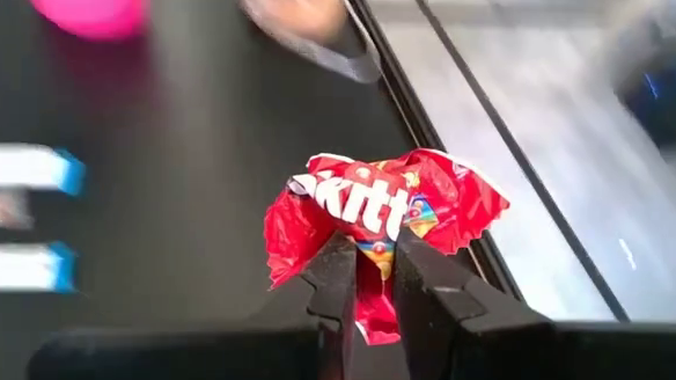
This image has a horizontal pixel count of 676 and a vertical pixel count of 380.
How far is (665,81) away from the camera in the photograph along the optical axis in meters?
2.25

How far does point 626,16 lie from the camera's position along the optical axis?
2.66m

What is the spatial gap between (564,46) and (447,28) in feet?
3.05

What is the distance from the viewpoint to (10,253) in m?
0.30

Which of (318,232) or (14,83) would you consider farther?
(14,83)

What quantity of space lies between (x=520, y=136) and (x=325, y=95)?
1.76 m

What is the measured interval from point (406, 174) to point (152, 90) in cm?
39.9

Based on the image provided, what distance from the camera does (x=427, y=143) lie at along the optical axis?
0.49 metres

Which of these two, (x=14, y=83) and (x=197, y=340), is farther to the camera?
(x=14, y=83)

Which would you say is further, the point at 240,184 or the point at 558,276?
the point at 558,276

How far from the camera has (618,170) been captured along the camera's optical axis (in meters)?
2.07

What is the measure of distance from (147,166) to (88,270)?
11.1 centimetres

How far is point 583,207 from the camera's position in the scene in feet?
6.04

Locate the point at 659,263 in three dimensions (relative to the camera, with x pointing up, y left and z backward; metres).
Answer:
(-0.353, -1.545, -1.816)

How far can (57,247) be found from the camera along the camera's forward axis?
0.31 meters

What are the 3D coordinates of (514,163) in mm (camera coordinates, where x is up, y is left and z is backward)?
(128, -862, -1841)

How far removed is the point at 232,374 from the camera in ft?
0.12

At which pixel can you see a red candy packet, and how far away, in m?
(383, 216), 0.095 m
